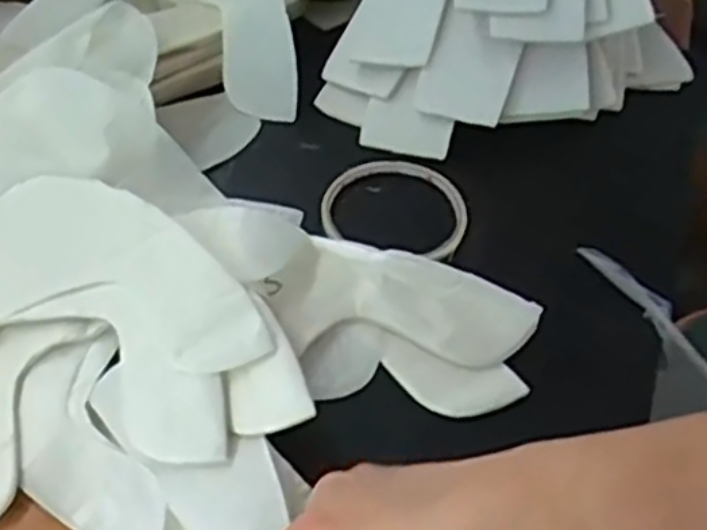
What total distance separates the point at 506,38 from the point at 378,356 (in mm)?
221

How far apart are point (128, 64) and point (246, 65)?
0.078 meters

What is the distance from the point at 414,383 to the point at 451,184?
0.145m

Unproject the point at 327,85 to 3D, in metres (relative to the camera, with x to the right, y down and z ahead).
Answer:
(-0.018, -0.121, 0.599)

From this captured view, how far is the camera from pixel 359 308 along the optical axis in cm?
46.8

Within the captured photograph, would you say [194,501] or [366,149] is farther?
[366,149]

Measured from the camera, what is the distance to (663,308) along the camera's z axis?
479mm

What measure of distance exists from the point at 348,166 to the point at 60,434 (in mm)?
240

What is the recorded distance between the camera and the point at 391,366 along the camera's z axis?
0.458 meters

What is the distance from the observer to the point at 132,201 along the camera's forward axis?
47.5 centimetres

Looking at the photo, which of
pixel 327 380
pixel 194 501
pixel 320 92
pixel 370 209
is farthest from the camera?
pixel 320 92

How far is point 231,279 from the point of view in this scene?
44.1 centimetres

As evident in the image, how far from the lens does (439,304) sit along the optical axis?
1.528 ft

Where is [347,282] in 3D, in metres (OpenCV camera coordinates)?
(-0.003, 0.009, 0.473)

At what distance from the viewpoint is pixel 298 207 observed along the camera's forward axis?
1.724ft

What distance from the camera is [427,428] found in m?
0.442

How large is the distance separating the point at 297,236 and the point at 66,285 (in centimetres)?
12.3

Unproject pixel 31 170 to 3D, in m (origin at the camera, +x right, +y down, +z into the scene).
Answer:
(-0.186, -0.054, 0.507)

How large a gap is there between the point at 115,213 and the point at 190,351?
9.3cm

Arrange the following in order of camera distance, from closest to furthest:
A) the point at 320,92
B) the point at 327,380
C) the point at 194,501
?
the point at 194,501 → the point at 327,380 → the point at 320,92

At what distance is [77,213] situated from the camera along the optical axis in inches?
18.73

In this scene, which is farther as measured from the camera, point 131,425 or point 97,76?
point 97,76
